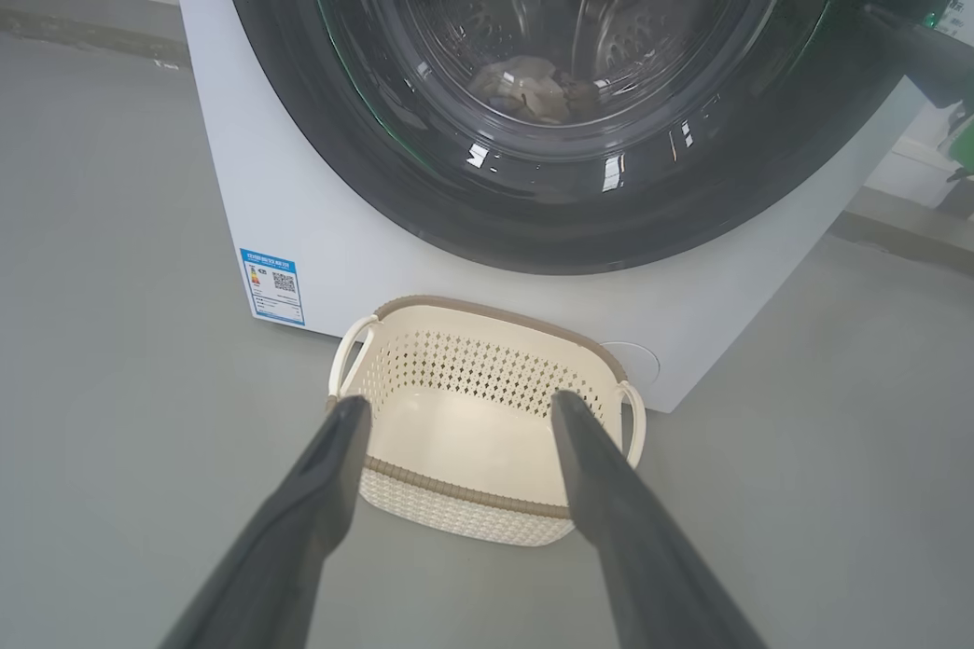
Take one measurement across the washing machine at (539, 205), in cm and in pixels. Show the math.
Physical span ~ 56.9 cm
Opposite edges: (225, 205), (843, 205)
Span in pixels = 843 - 225 = 618 px
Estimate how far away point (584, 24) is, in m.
0.334
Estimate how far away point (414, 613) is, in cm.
40.6
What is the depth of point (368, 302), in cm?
53.0
